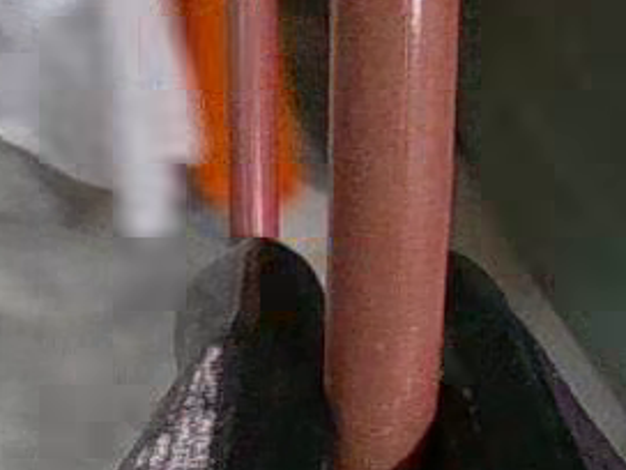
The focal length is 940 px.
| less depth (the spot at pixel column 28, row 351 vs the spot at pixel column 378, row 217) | spot at pixel column 378, row 217 |
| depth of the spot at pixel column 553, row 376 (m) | 0.070 |
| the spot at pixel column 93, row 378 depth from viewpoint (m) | 0.808 |
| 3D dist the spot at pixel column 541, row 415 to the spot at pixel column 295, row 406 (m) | 0.017 |
